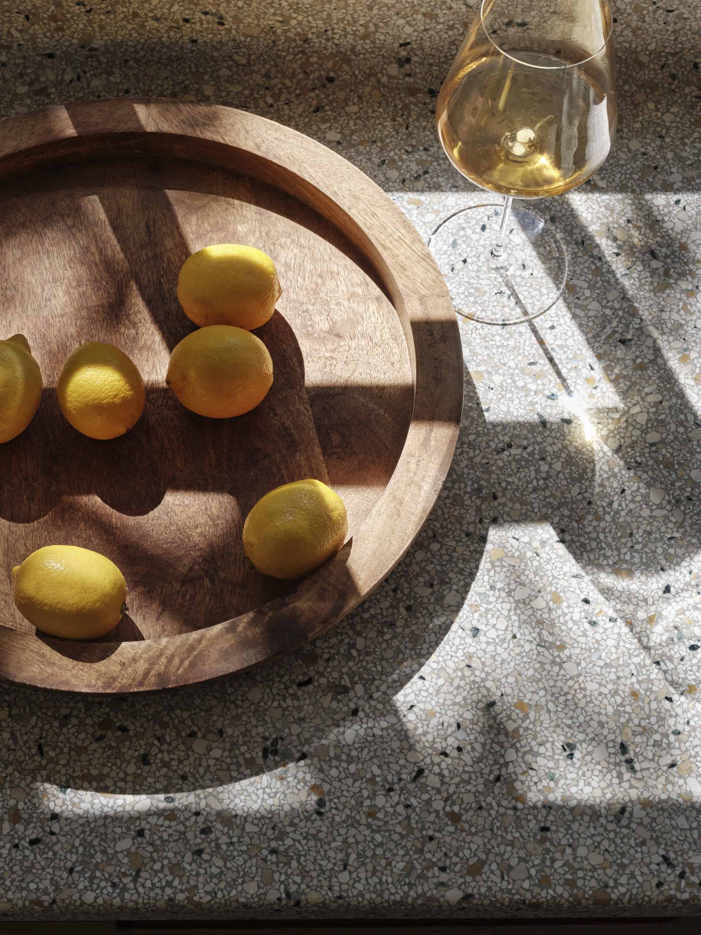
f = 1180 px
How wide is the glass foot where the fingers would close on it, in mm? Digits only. 83
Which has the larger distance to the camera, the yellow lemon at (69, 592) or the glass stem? glass stem
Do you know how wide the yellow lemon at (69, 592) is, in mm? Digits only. 62
